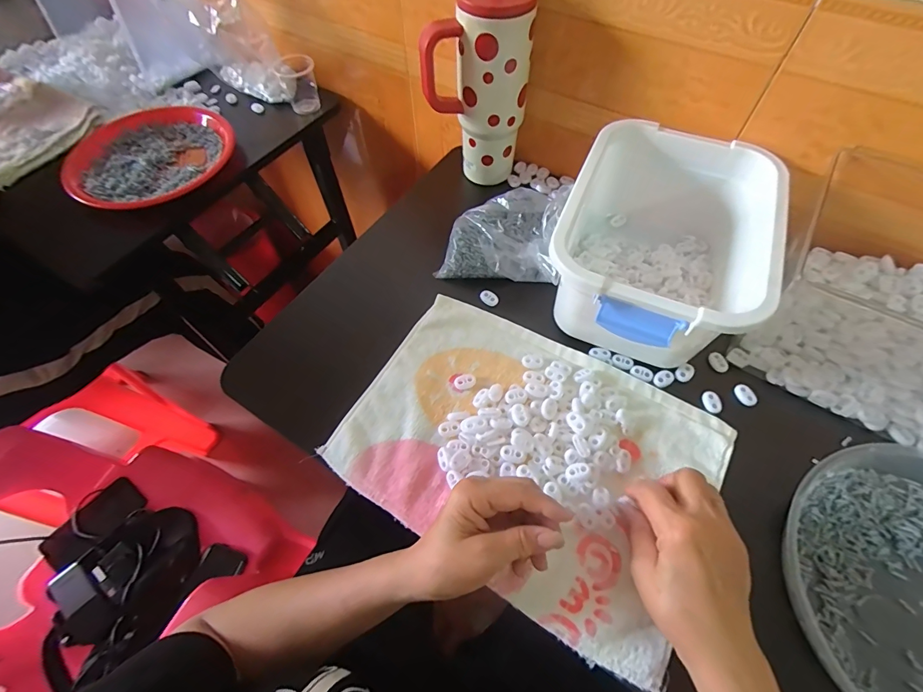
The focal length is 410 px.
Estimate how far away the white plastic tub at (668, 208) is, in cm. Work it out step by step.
Edge pixels: (656, 123), (658, 367)
True span ≈ 25.9 cm
Span in pixels = √((658 - 656)² + (367 - 123)²) = 244 px
Depth = focal length × true span / span in pixels = 410 × 25.9 / 244 = 43.5 cm
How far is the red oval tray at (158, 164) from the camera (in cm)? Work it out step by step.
Edge pixels: (60, 182), (234, 131)
True span ≈ 27.3 cm
Span in pixels = √((234 - 60)² + (182 - 131)²) = 181 px
Depth = focal length × true span / span in pixels = 410 × 27.3 / 181 = 61.8 cm
